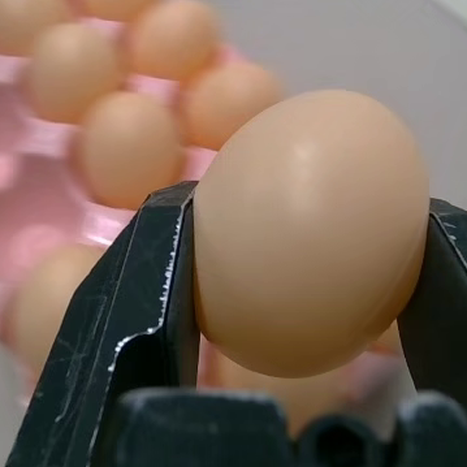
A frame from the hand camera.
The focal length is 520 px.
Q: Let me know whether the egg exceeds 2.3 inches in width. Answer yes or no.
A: no
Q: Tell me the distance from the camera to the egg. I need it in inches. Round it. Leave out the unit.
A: 3
